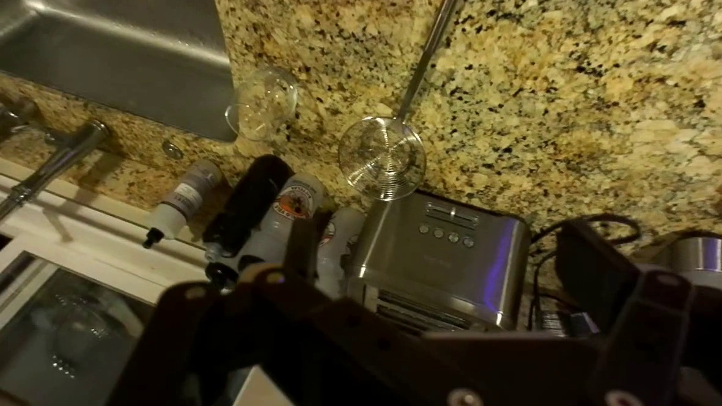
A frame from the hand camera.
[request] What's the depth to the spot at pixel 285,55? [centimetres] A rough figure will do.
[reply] 67 centimetres.
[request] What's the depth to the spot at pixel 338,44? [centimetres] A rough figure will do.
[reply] 62 centimetres.
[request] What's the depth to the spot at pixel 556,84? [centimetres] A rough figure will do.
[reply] 55 centimetres.
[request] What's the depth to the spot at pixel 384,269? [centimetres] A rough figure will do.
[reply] 66 centimetres.
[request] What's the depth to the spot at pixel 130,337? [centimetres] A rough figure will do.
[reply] 101 centimetres.
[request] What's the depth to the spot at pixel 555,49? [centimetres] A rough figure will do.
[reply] 52 centimetres.
